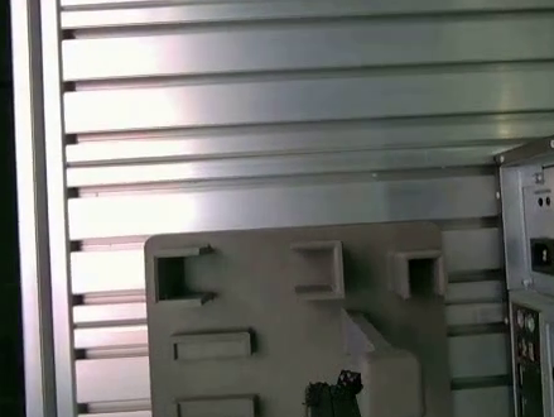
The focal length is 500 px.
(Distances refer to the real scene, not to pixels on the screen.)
Q: Could you work out the distance between the spot at pixel <502, 32> and the spot at pixel <430, 97>? Answer in a sentence.
A: The spot at pixel <502, 32> and the spot at pixel <430, 97> are 76 mm apart.
Q: In the actual world, the spot at pixel <194, 46> is how far from the spot at pixel <85, 239>? Answer in a sentence.
A: The Euclidean distance from the spot at pixel <194, 46> to the spot at pixel <85, 239> measures 165 mm.
Q: If I drew a straight line from the spot at pixel <101, 391> to the spot at pixel <523, 171>, how long would it be? Answer in a sentence.
A: The estimated distance from the spot at pixel <523, 171> to the spot at pixel <101, 391> is 347 mm.
Q: camera to the spot at pixel <523, 171> distance pls
Answer in a sentence.
A: The distance from the camera to the spot at pixel <523, 171> is 354 mm.
